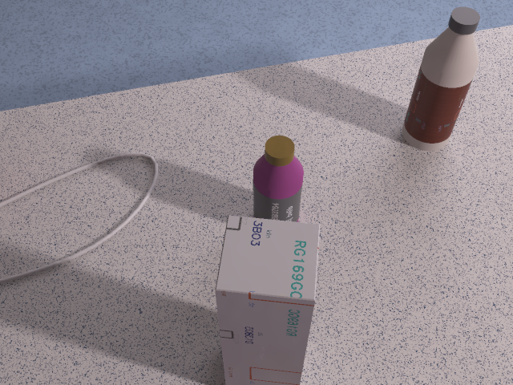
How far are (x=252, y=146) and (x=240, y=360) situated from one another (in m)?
0.327

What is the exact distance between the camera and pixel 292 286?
1.411ft

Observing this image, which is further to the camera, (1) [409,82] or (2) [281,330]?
(1) [409,82]

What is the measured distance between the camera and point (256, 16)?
2033 mm

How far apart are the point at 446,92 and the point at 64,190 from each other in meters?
0.466

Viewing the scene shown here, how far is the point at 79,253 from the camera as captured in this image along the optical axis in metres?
0.691

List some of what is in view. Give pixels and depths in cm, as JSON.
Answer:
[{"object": "bottle", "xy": [442, 83], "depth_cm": 69.2}]

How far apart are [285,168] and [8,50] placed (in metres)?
1.594

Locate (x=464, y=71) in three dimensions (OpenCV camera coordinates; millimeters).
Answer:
(229, -133, 678)

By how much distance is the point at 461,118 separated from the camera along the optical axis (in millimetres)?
818

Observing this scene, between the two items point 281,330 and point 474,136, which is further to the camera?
point 474,136

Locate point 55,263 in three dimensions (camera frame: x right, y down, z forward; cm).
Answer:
(-22.3, 7.9, 68.3)

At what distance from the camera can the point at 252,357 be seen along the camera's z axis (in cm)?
52.5

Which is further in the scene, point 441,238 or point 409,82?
point 409,82

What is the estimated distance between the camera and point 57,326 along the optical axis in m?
0.645

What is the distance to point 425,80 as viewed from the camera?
708 millimetres

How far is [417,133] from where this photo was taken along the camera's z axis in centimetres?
76.9

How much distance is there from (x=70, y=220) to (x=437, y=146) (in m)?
0.461
